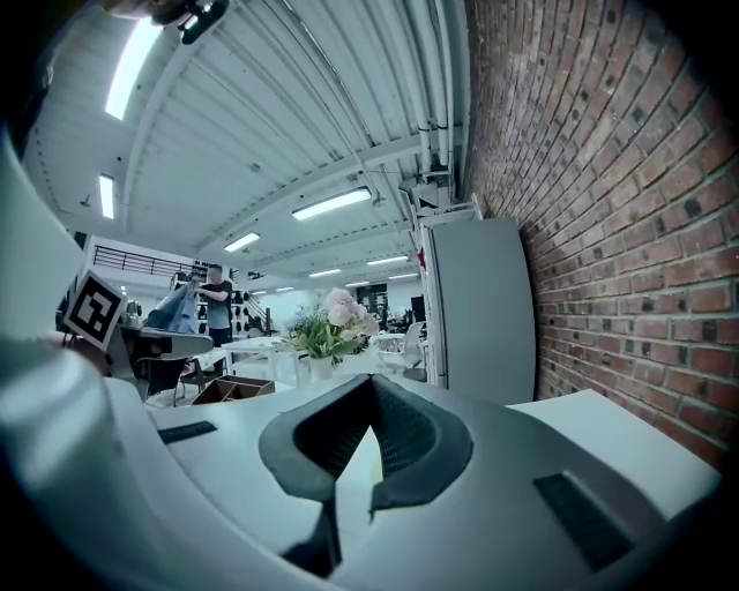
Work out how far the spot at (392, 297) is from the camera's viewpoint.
435.5cm.
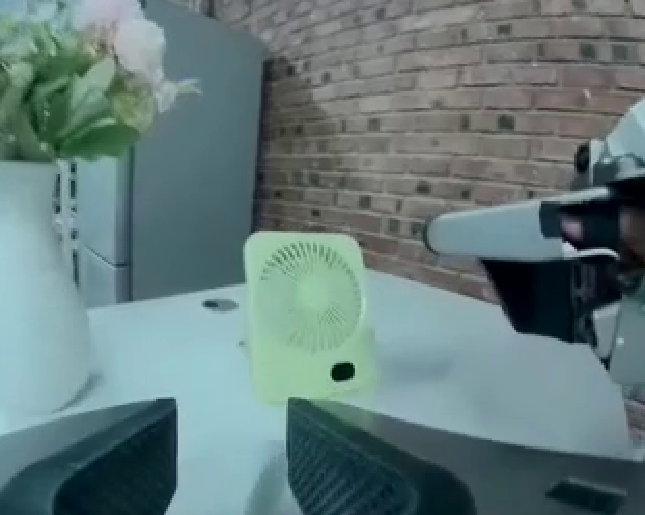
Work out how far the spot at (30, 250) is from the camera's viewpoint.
15.6cm.
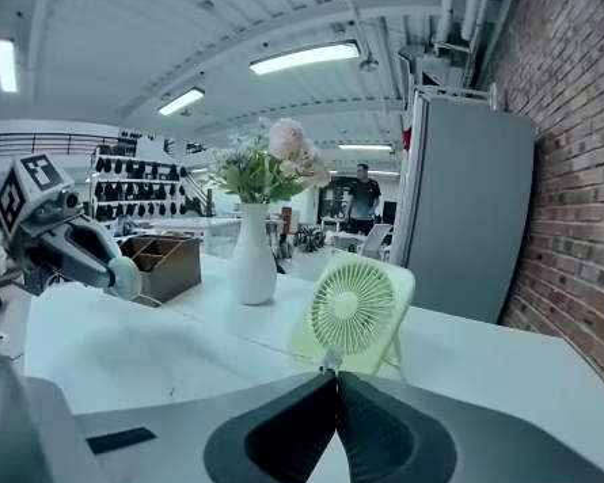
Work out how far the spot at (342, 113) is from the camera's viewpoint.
325.7cm.
